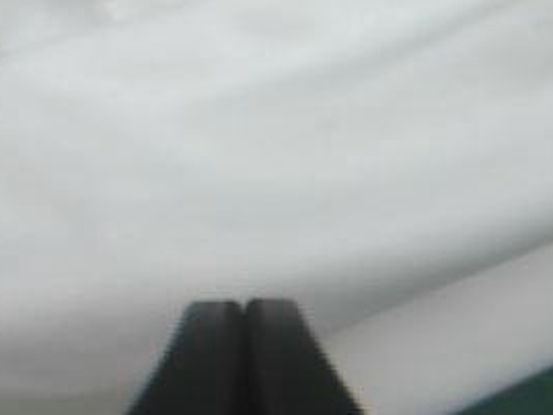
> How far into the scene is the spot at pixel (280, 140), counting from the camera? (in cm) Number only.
23.4
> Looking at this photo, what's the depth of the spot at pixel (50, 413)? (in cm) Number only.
24.2
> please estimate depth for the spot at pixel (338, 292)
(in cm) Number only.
23.4
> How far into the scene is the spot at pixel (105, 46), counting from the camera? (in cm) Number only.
22.9
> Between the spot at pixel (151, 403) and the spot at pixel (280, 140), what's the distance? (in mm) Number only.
146
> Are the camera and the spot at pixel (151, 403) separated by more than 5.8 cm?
Yes
